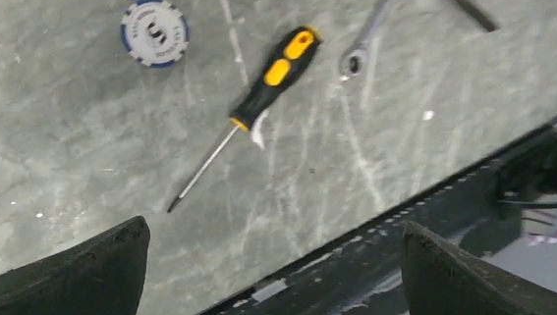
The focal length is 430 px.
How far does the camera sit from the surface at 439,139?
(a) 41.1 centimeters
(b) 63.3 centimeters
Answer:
a
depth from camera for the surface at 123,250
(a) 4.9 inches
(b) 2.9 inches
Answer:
a
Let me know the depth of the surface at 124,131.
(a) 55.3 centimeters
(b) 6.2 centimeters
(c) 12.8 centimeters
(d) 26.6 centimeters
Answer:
d
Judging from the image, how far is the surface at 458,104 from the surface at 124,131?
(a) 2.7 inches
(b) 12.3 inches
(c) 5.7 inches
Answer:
b
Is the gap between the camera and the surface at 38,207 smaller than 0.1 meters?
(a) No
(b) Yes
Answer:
a
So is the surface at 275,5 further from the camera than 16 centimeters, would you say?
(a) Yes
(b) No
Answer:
a
